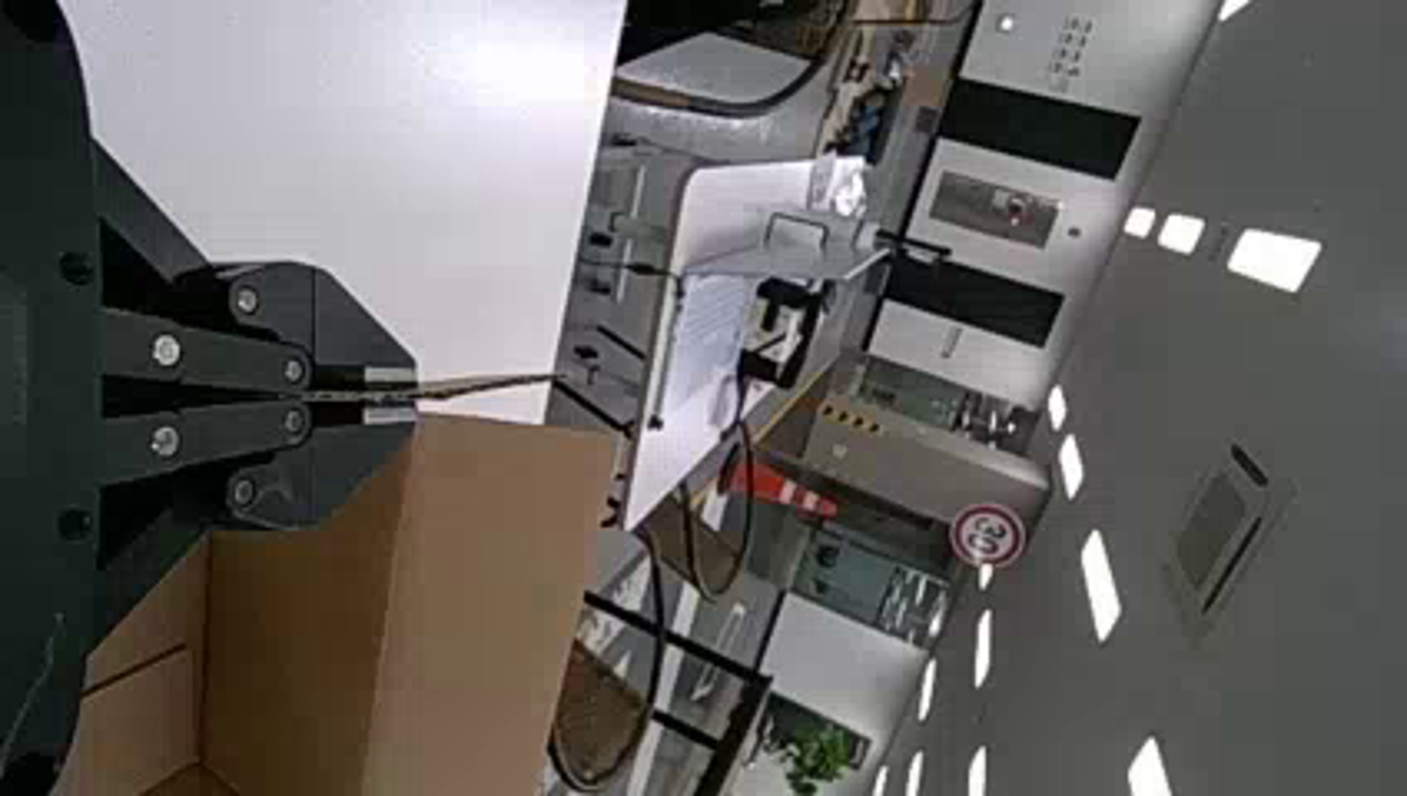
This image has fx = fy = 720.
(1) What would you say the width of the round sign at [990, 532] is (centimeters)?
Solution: 45.6 centimeters
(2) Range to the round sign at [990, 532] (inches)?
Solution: 186.5 inches
